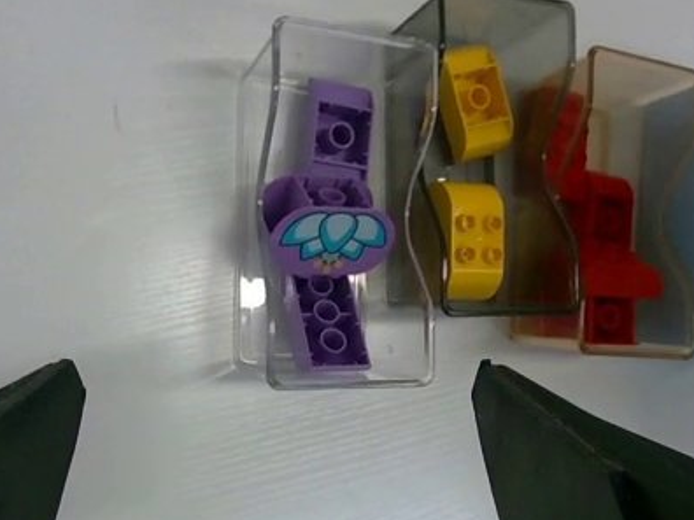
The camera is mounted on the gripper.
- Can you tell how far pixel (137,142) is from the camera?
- Depth: 0.331 meters.
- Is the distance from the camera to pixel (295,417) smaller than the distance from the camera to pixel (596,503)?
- No.
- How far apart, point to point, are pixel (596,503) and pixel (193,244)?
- It's about 0.275 meters.
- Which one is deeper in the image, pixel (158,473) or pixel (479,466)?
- Pixel (479,466), it's more distant.
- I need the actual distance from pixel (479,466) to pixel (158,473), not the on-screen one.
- roughly 0.183 meters
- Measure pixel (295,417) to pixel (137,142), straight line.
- I get 0.160 meters.
